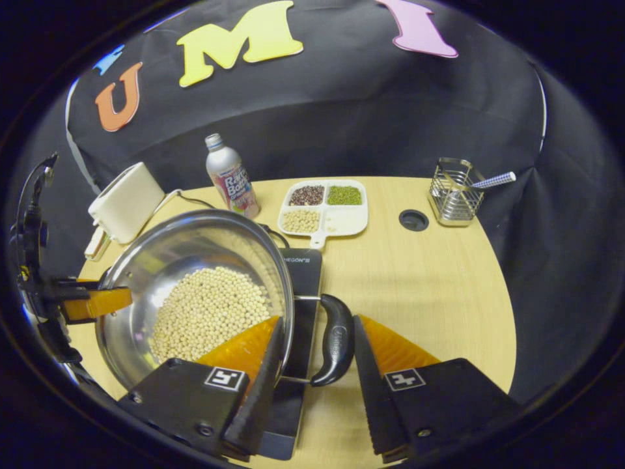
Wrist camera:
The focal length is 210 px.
(1) does the cooktop @ <303, 273> sit closer to the lens than the spot at <271, 216> does
Solution: yes
(2) How far off is the spot at <279, 157> from whoever took this picture (cm)? Just the number.
Solution: 53.8
(3) quick q: the spot at <363, 149> under 100 cm from the cam?
Solution: yes
(4) How far is the spot at <381, 213> from where the picture was taken (cm)? Just the number.
Solution: 35.4
(5) Can you tell me whether the spot at <414, 159> or the spot at <422, 329> is closer to the camera?
Solution: spot at <422, 329>
(6) Estimate the distance between the camera and the spot at <452, 317>. Give it in cm. Just the number.
Solution: 20.6
